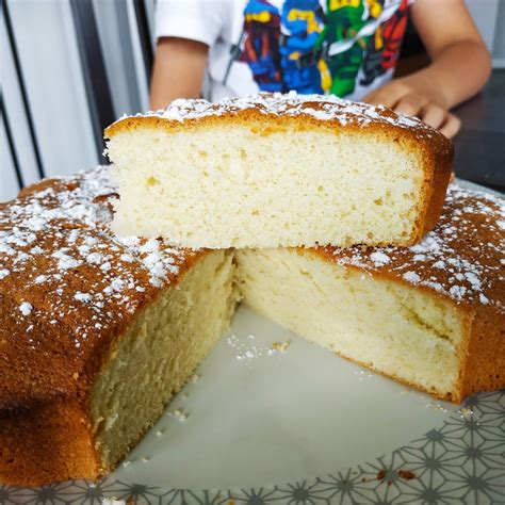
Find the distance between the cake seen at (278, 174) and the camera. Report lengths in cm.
approx. 30.8 cm
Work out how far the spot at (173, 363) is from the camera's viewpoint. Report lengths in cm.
approx. 30.3 cm
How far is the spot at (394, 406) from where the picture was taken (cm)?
approx. 29.1 cm
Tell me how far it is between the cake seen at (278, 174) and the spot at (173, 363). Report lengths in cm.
approx. 8.1 cm
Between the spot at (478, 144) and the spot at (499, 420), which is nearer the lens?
the spot at (499, 420)
